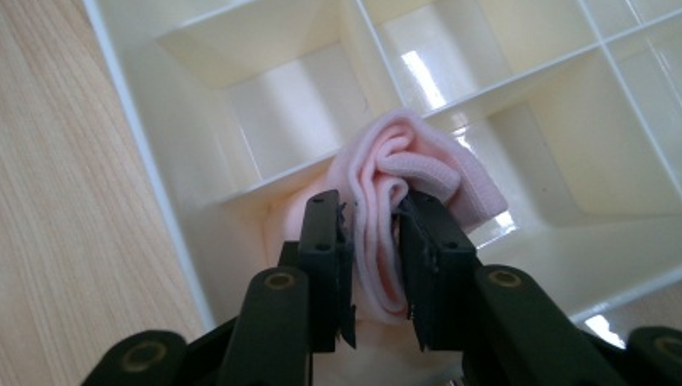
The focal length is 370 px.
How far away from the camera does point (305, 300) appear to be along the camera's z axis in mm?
61

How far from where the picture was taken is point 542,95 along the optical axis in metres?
0.146

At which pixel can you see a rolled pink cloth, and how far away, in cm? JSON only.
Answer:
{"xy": [420, 166], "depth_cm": 7.9}

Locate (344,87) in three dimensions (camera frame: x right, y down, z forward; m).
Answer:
(0.001, -0.046, 0.161)

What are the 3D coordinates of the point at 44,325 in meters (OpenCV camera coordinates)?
(-0.127, 0.057, 0.156)

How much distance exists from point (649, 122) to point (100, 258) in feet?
0.797

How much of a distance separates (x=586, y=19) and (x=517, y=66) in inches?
1.64

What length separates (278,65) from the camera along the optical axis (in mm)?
161

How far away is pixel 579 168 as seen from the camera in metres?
0.143

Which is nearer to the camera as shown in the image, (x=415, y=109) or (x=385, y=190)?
(x=385, y=190)

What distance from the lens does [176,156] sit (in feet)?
0.317

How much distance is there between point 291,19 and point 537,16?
0.089 m

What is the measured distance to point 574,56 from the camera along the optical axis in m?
0.116

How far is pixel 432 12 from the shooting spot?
16.4 cm

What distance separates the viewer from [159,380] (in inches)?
1.91

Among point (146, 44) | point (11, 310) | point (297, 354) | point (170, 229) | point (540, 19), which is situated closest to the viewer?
point (297, 354)

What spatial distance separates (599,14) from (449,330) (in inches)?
6.56

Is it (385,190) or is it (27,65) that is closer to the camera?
(385,190)
